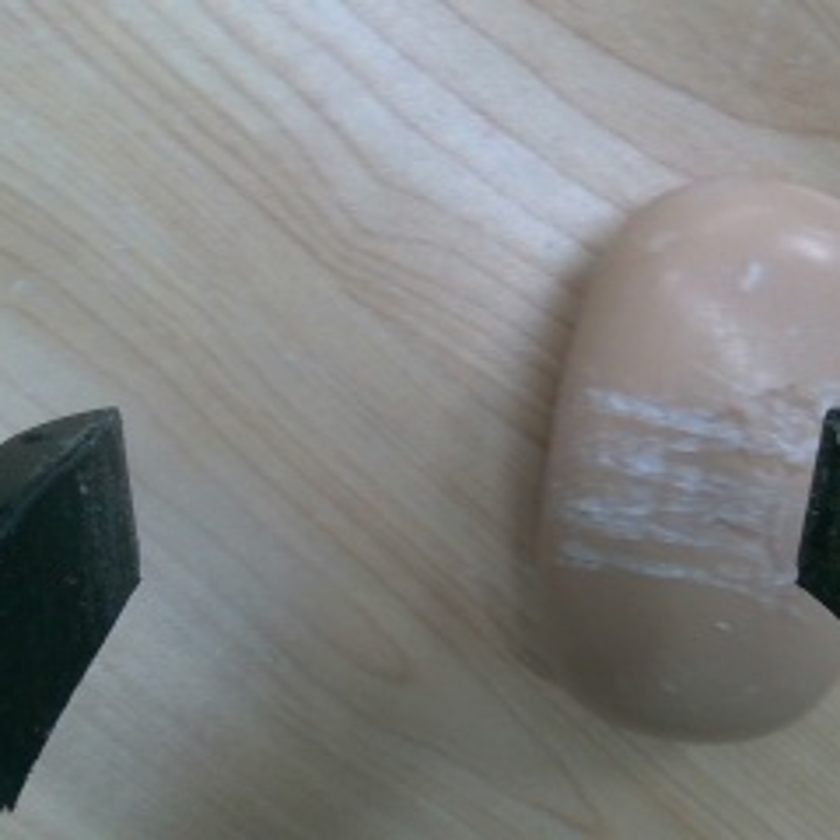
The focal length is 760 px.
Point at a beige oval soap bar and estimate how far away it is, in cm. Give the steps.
Location: (750, 309)
Endpoints: (652, 730), (792, 188)
Span in pixels = √((792 − 652)² + (730 − 188)²) = 560 px
Real span ≈ 9.0 cm
Depth = focal length × real span ÷ span in pixels = 760 × 9.0 ÷ 560 = 12.2 cm
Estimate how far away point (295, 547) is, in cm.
14.0
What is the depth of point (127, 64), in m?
0.128
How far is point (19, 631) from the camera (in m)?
0.069
